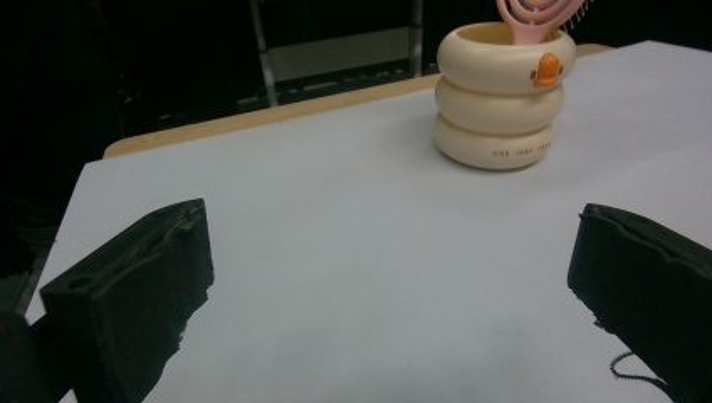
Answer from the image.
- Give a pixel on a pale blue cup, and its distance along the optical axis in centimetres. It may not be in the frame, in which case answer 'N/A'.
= N/A
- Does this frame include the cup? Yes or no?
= yes
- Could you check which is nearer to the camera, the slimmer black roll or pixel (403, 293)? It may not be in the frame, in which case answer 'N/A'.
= N/A
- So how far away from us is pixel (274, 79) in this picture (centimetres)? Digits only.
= 168.6
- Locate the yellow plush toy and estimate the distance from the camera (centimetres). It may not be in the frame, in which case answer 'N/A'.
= N/A
